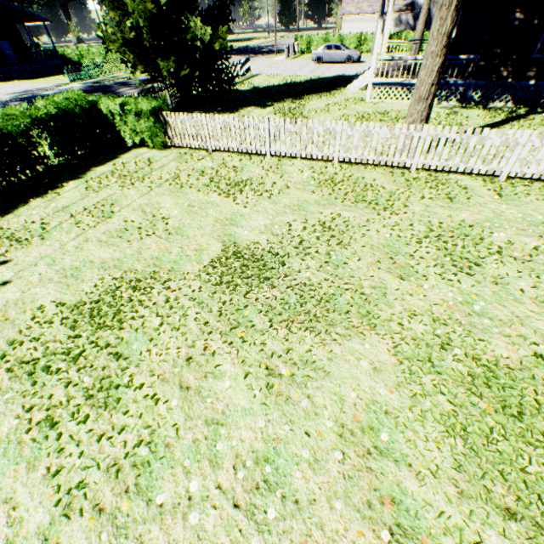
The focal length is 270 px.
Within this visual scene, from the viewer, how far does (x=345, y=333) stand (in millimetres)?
4504

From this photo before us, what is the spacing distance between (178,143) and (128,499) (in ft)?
38.0

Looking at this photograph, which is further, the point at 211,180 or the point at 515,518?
the point at 211,180

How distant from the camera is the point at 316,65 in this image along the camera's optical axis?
2758 centimetres

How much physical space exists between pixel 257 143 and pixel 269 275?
654 centimetres

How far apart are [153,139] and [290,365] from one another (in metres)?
11.2

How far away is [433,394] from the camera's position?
12.4ft

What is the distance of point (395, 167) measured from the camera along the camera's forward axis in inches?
364

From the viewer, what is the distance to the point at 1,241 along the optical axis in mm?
6961

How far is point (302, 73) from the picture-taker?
24.5m

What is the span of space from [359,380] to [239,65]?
26.9 m

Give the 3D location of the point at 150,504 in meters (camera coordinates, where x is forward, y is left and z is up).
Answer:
(3.07, 1.37, -2.62)

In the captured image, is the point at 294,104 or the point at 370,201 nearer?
the point at 370,201

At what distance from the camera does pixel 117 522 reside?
297 cm

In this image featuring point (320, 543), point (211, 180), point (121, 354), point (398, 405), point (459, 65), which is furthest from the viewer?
point (459, 65)

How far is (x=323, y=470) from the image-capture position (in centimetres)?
323

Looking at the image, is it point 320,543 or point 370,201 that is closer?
point 320,543

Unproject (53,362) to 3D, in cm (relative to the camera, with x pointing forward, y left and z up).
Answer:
(439, 352, -146)

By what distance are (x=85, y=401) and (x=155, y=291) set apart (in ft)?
7.16

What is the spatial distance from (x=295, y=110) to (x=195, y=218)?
11.3m

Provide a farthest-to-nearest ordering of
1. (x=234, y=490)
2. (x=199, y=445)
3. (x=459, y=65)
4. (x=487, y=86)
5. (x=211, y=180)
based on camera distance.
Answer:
(x=459, y=65) > (x=487, y=86) > (x=211, y=180) > (x=199, y=445) > (x=234, y=490)

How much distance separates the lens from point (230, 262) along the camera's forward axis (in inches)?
234

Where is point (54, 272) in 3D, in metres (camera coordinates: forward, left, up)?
(6.06, 4.84, -0.01)
